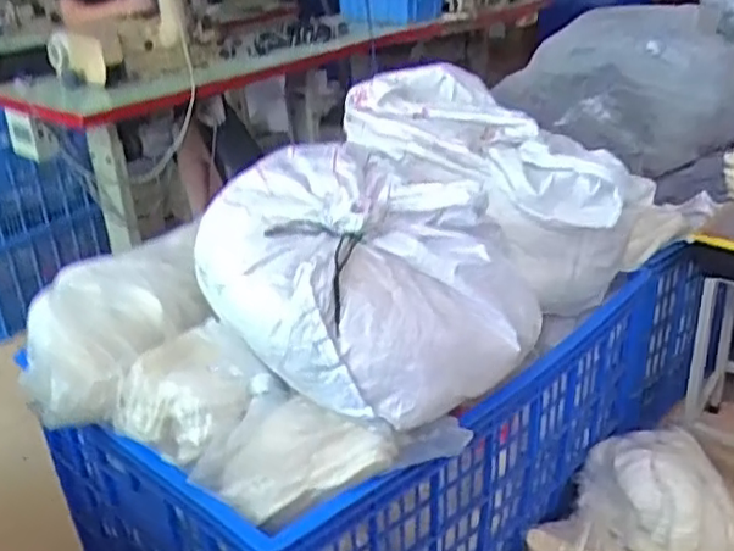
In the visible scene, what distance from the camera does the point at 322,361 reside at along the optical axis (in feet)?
3.323

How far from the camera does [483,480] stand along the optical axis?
4.144 ft

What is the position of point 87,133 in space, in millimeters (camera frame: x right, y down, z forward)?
(-691, -351, 1931)

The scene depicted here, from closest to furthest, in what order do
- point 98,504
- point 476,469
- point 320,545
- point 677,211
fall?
1. point 320,545
2. point 476,469
3. point 98,504
4. point 677,211

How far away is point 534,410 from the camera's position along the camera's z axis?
4.262ft

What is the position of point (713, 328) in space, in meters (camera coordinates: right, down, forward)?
(0.799, 0.122, 1.801)

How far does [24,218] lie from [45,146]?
0.316 meters

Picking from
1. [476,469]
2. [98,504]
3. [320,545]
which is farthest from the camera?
[98,504]

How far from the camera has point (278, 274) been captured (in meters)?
1.074

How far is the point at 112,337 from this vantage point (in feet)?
3.921

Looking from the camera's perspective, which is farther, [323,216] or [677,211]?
[677,211]

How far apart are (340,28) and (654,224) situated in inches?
52.31

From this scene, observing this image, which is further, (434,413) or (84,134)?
(84,134)

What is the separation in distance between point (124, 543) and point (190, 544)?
255 millimetres

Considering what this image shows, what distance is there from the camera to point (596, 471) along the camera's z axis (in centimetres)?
153.5

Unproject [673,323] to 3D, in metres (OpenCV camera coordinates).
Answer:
(0.673, 0.106, 1.717)

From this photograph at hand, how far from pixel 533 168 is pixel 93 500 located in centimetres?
94.7

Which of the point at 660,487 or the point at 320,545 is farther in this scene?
the point at 660,487

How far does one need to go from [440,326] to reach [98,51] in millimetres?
1294

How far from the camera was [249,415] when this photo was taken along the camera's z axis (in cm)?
106.6

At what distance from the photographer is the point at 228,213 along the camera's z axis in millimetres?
1133

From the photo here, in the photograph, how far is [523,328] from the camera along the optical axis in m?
1.205

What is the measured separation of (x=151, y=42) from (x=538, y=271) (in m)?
1.261
